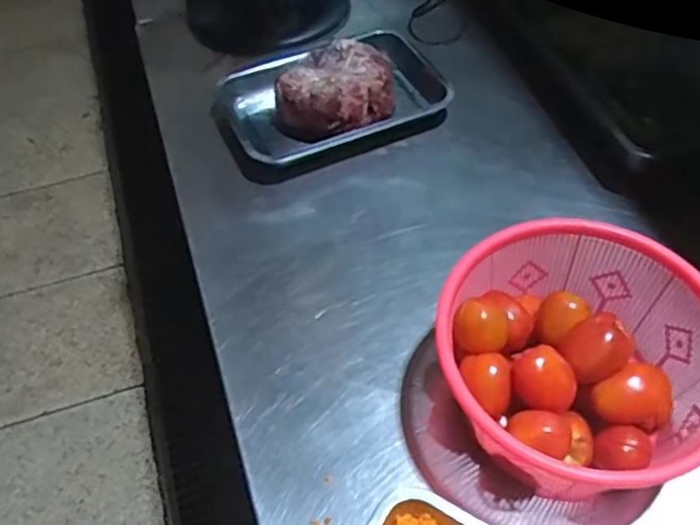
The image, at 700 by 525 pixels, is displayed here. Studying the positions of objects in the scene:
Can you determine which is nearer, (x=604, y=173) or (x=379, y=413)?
(x=379, y=413)

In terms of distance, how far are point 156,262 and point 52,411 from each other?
0.462 m

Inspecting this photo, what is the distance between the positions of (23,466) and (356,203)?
3.553 ft

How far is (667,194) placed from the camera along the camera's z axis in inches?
30.09

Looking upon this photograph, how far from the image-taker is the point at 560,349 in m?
0.583

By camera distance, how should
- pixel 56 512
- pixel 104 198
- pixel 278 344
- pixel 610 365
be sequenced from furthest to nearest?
pixel 104 198
pixel 56 512
pixel 278 344
pixel 610 365

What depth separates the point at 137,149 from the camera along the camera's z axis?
1.992 meters

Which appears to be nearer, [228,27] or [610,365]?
[610,365]

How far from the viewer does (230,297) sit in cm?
72.9

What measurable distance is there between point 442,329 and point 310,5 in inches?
28.55

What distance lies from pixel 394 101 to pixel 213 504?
3.016ft

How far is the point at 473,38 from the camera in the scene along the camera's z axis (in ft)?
3.269

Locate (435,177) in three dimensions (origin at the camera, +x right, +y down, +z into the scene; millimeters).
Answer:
(111, -110, 839)

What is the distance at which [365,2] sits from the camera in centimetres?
108.7

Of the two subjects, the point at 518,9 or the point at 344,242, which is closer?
the point at 344,242

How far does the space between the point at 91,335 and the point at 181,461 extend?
42.7cm

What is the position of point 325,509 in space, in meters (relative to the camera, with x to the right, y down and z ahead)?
(-0.023, 0.229, 0.600)

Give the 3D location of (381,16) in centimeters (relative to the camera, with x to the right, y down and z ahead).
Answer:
(5.2, -40.9, 107.5)

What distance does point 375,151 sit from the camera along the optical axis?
2.856ft

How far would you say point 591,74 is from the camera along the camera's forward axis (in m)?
0.919

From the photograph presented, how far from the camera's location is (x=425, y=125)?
35.09 inches

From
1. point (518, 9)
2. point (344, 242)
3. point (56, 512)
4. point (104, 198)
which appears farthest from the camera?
point (104, 198)

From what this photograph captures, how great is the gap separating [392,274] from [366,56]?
1.026ft
